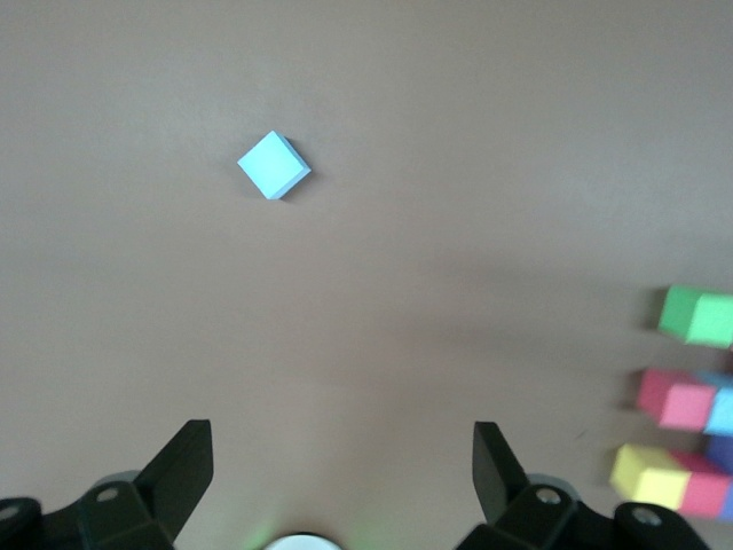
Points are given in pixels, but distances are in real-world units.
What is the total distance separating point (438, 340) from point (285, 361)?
0.747 ft

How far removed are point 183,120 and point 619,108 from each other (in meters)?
0.58

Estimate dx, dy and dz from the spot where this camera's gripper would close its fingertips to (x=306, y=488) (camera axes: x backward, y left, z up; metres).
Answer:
(-0.539, 0.091, -0.270)

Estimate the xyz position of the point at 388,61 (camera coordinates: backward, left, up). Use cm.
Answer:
(-57.6, -2.4, 28.5)

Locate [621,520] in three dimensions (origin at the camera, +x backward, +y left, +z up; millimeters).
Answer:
(-97, -55, -53)

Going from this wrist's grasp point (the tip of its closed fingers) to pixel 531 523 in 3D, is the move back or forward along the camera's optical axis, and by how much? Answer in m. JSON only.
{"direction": "back", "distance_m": 0.069}

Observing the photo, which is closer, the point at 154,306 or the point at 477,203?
the point at 477,203

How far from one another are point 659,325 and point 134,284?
0.77m

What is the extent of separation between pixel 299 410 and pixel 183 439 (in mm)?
568

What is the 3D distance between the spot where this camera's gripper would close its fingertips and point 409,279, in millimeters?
476

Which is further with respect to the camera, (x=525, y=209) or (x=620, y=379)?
(x=620, y=379)

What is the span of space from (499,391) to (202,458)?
0.58m

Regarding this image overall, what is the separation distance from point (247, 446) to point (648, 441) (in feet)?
2.03

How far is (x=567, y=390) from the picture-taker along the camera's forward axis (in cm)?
66.1

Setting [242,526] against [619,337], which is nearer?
[619,337]

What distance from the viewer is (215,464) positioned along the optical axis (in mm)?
699

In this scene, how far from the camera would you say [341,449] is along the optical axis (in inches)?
27.09

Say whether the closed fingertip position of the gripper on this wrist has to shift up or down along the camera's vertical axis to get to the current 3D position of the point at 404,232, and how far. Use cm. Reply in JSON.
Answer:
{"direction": "up", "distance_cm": 12.9}

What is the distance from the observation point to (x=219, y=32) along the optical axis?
0.57m

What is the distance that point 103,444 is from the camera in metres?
0.70

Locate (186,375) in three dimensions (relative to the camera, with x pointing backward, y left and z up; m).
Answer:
(-0.670, 0.279, -0.145)

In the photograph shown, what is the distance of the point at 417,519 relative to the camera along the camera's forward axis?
70.9cm

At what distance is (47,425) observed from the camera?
693 millimetres

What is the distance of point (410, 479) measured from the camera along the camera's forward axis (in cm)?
69.5

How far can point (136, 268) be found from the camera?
25.18 inches
